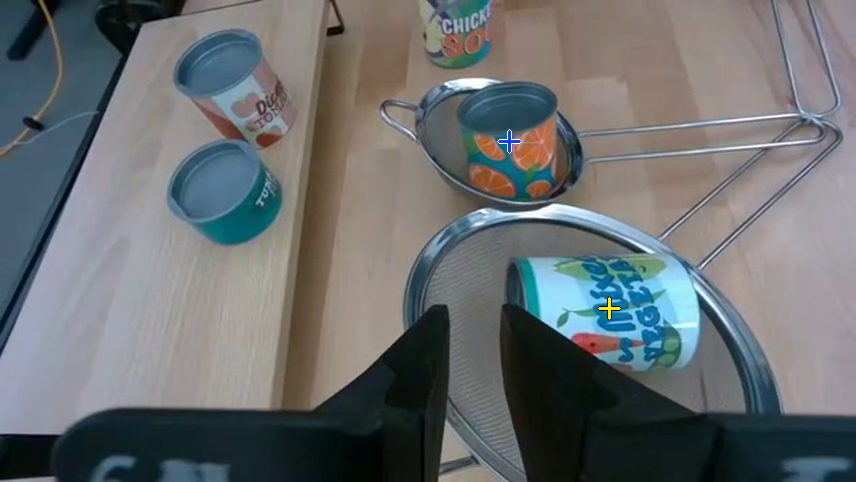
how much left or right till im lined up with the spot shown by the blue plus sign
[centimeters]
right 3.6

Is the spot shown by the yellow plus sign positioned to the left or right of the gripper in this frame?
right

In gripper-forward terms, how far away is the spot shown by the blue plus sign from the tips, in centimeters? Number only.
17.5

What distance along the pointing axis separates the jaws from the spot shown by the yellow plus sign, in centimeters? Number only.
9.4

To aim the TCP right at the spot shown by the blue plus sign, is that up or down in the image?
up

